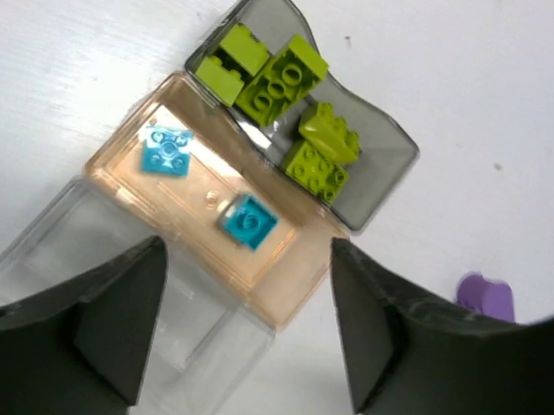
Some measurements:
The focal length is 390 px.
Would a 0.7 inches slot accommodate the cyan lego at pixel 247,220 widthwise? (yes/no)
no
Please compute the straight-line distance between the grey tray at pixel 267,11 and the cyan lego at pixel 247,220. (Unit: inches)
5.7 inches
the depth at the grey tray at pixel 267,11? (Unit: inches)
10.0 inches
